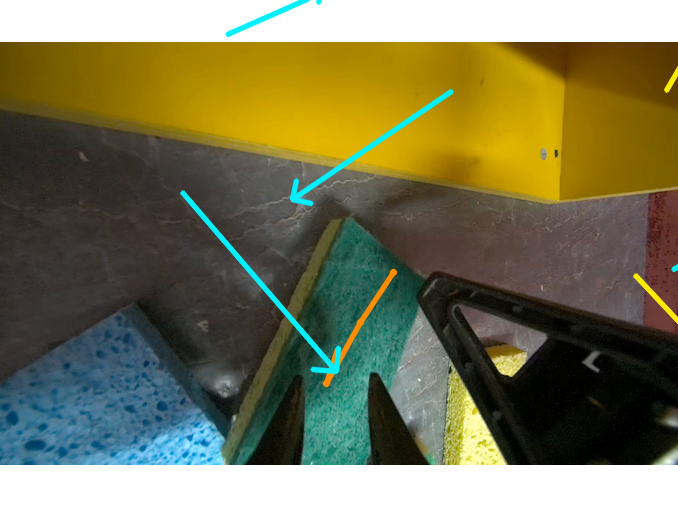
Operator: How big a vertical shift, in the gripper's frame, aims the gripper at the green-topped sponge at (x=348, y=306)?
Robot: 0.012 metres up
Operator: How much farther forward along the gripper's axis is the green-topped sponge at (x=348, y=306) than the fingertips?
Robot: 0.034 metres
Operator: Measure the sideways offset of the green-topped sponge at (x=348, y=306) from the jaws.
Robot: 0.007 metres to the right
